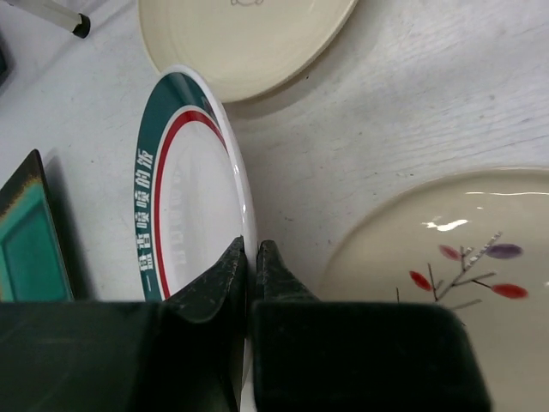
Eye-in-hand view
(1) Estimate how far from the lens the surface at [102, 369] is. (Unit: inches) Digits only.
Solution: 1.2
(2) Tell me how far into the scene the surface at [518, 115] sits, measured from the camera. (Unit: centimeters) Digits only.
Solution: 17.1
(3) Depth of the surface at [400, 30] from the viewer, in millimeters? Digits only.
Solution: 199
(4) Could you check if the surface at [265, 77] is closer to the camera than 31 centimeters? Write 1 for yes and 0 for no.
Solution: 1
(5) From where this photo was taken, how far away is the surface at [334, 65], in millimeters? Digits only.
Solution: 220
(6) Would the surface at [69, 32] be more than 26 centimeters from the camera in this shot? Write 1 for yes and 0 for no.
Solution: 1
